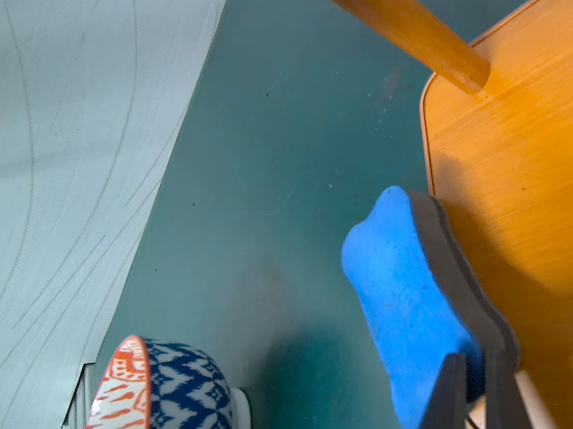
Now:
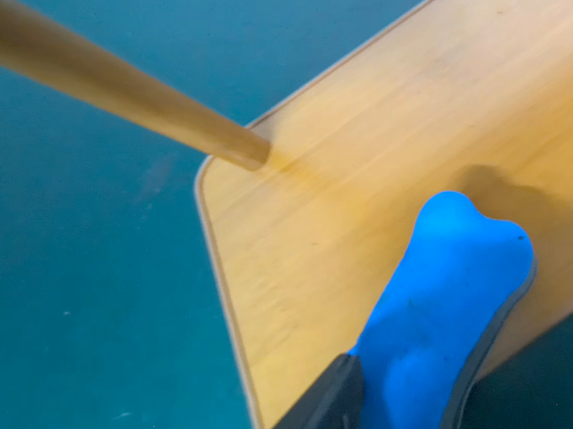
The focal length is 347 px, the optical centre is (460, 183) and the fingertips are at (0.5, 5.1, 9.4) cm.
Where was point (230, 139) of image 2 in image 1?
[455, 56]
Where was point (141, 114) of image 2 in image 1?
[383, 24]
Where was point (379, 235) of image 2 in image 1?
out of view
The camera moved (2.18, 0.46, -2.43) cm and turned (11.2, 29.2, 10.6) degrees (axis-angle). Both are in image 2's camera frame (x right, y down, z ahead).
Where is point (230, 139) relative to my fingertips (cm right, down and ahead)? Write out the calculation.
In image 1: (455, 56)
Lens distortion: small, but non-square pixels can throw off triangulation
Depth ≈ 14.2 cm
Right of the camera = (x - centre x) × depth / focal length = (230 - 460) × 14.2 / 347 = -9.4 cm
Down from the camera = (y - centre y) × depth / focal length = (139 - 183) × 14.2 / 347 = -1.8 cm
Offset = (right, down, depth) - fingertips = (-9.4, -1.8, 14.2) - (0.5, 5.1, 9.4) = (-9.9, -6.9, 4.8) cm
Would the fingertips close on that exact spot? no
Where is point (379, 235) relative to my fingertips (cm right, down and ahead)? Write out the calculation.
In image 1: out of view, so can't triangulate
Depth ≈ 13.8 cm
Right of the camera ≈ -3.2 cm
Down from the camera ≈ 1.9 cm
Offset = (right, down, depth) - fingertips = (-3.2, 1.9, 13.8) - (0.5, 5.1, 9.4) = (-3.7, -3.2, 4.4) cm
Would the fingertips close on that exact spot? no
